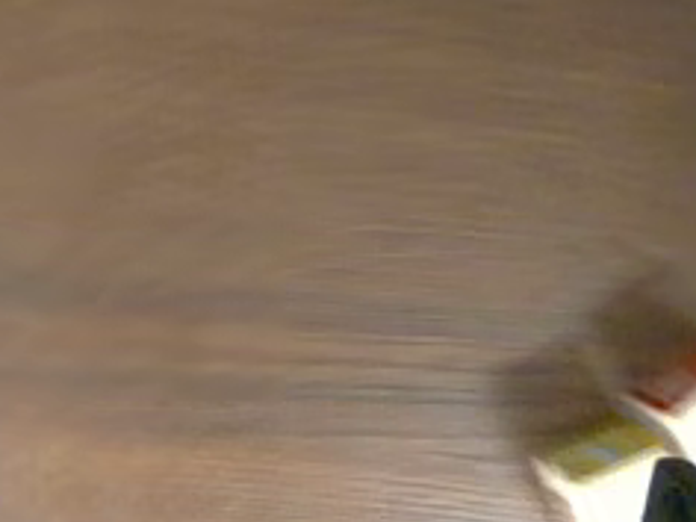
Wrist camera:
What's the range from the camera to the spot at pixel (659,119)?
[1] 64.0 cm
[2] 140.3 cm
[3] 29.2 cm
[3] 29.2 cm
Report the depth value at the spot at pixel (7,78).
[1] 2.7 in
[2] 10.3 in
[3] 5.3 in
[2] 10.3 in
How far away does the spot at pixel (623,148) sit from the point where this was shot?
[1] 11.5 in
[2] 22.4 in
[1] 11.5 in
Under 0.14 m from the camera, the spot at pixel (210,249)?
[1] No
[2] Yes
[1] No
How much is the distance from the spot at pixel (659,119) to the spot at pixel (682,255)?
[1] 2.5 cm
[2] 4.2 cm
[2] 4.2 cm
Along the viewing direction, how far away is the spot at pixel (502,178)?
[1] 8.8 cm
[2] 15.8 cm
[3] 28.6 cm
[3] 28.6 cm
